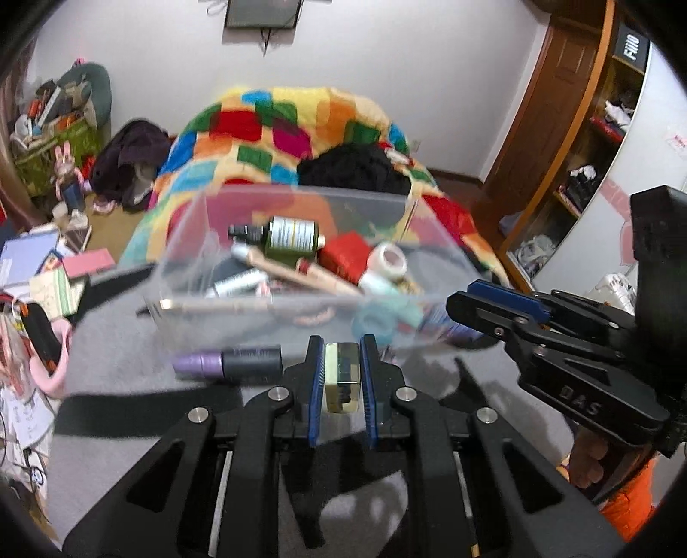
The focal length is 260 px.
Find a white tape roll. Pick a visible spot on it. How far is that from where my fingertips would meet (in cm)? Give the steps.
Where the fingertips would meet: pixel (343, 345), depth: about 13.1 cm
White tape roll: pixel (387, 260), depth: about 27.1 cm
Ahead = object depth - fingertip depth = 27.1 - 13.1 = 14.0 cm
Right of the fingertips: about 4.6 cm
Down from the fingertips: about -5.2 cm
Distance = sqrt(ahead^2 + right^2 + down^2) = sqrt(14.0^2 + 4.6^2 + (-5.2)^2) = 15.6 cm
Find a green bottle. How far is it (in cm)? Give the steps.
Location: (287, 239)
Edges: (273, 259), (278, 216)
Apparent span = sqrt((278 - 273)^2 + (259 - 216)^2) = 43 px
Actual span: about 4.3 cm
Distance = focal length * actual span / apparent span = 260 * 4.3 / 43 = 26.0 cm
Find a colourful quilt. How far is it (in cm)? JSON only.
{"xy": [253, 136], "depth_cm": 63.4}
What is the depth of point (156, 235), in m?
0.36
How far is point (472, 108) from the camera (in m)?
1.62
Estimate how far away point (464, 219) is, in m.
0.68
